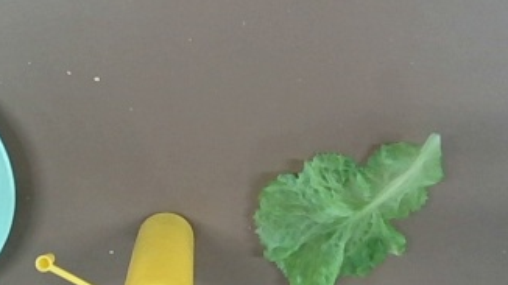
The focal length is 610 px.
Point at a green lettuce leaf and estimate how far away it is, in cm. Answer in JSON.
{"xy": [324, 217], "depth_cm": 49.1}
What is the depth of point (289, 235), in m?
0.498
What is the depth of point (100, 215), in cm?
50.9
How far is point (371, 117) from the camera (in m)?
0.493
